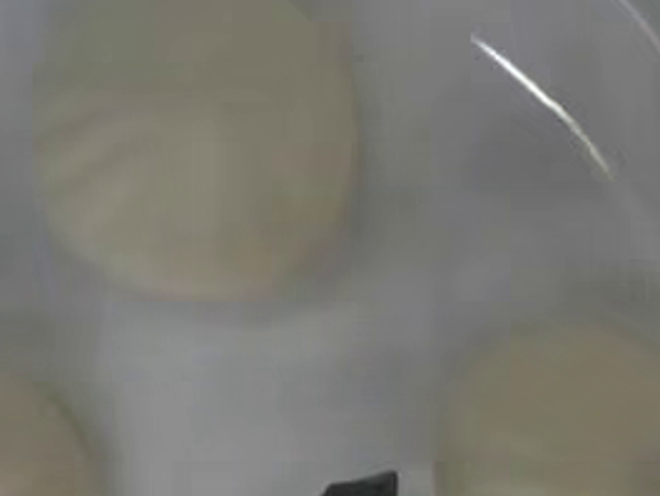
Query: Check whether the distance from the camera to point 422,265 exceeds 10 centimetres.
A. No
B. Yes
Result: B.
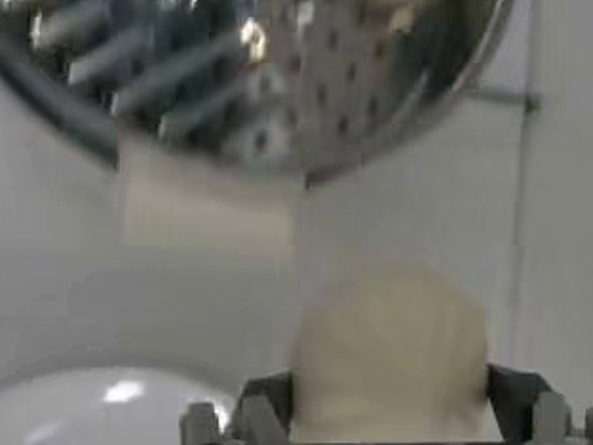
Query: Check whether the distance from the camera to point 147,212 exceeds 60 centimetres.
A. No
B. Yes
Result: A.
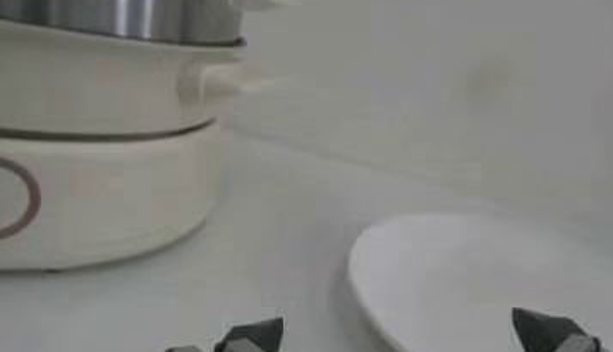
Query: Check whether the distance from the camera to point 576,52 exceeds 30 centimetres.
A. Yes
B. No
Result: A.
